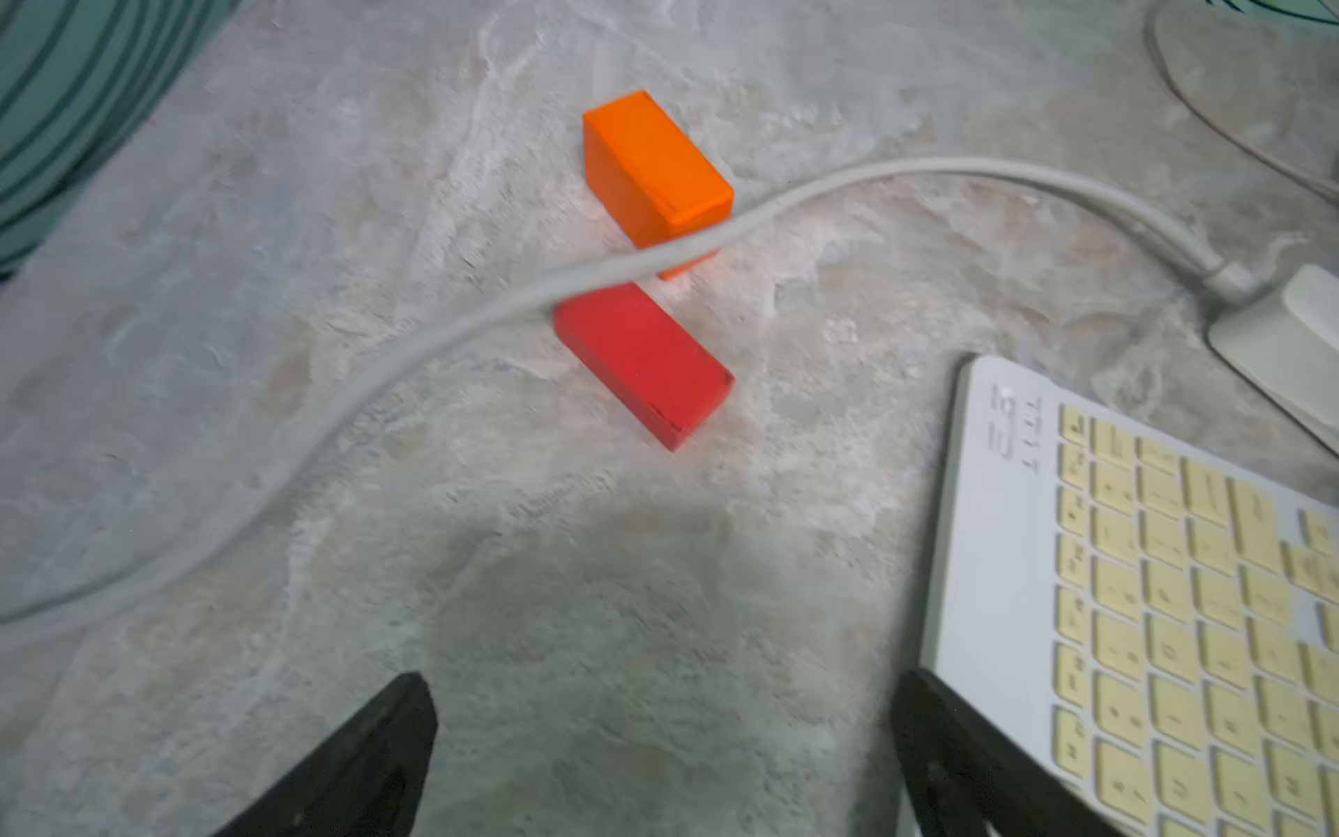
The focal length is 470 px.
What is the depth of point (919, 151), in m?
0.229
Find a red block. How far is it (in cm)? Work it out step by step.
Location: (625, 338)
Edges: (583, 295), (706, 417)
Size in pixels = √((706 − 583)² + (417 − 295)²) = 173 px
Real size ≈ 6.0 cm
Depth = focal length × real size / size in pixels = 470 × 6.0 / 173 = 16.3 cm
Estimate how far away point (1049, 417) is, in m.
0.176
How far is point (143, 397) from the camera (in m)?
0.151
